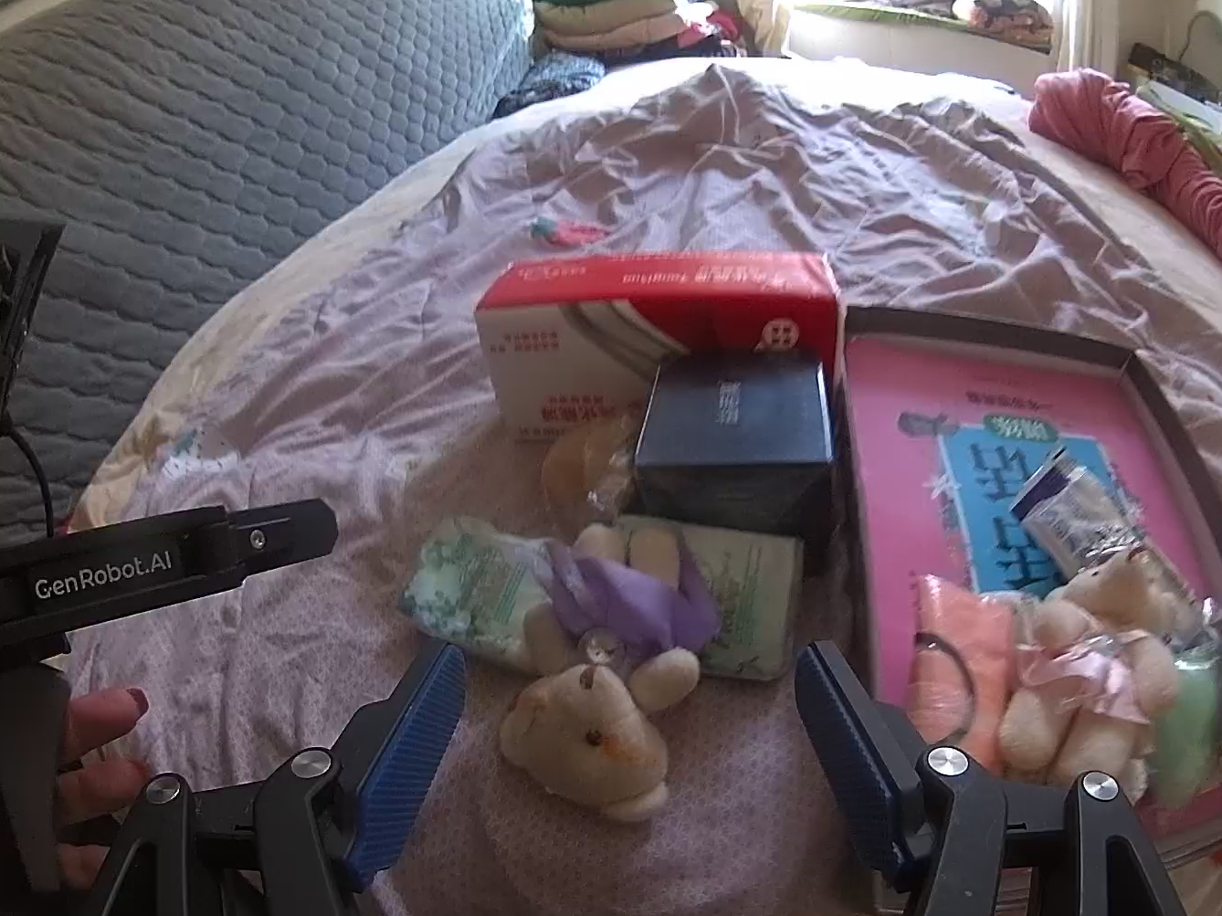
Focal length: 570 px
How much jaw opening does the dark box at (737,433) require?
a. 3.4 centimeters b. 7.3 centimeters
b. 7.3 centimeters
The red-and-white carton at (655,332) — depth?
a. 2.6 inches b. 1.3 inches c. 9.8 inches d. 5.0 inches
c. 9.8 inches
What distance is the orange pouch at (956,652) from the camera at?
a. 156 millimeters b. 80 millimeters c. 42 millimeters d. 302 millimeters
a. 156 millimeters
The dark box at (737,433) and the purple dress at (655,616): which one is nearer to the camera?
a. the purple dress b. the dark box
a. the purple dress
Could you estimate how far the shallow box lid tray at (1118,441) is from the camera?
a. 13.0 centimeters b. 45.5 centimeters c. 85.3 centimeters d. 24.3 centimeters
d. 24.3 centimeters
